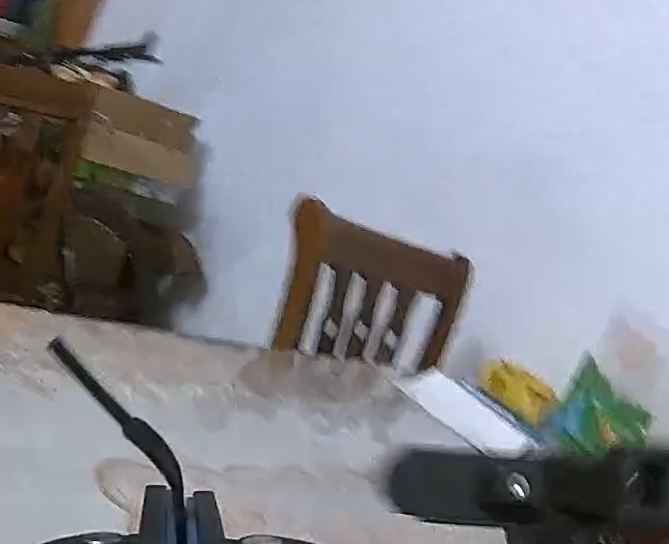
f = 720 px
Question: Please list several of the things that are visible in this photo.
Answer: Table, chair, wall, stacked boxes, colourful packets

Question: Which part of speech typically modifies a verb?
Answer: An adverb

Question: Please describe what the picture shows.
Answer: The picture shows a tilted, somewhat blurry view across a pale table towards a brown slatted chair and a plain wall, with piled items on the left, bright packets on the right and dark gripper parts in the foreground.

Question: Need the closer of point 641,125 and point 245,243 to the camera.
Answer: Point 641,125

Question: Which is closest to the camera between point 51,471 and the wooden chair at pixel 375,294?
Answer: Point 51,471

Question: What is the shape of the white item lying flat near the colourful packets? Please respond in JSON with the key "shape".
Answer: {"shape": "rectangular"}

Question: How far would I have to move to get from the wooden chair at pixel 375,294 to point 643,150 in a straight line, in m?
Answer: Roughly 0.592 m

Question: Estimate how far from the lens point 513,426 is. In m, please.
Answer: Roughly 1.120 m

